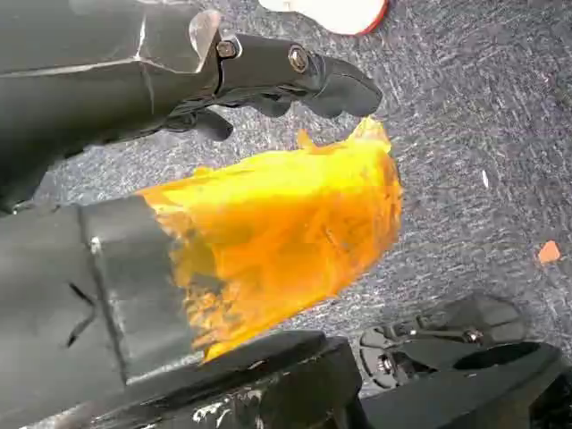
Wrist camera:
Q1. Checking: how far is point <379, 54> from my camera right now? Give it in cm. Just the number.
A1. 61.5

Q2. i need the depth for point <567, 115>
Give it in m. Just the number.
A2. 0.491

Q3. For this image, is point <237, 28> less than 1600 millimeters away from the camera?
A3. yes

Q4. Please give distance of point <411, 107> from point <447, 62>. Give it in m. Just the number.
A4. 0.078

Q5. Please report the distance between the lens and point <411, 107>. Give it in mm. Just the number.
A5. 586

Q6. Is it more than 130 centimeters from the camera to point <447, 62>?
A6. no

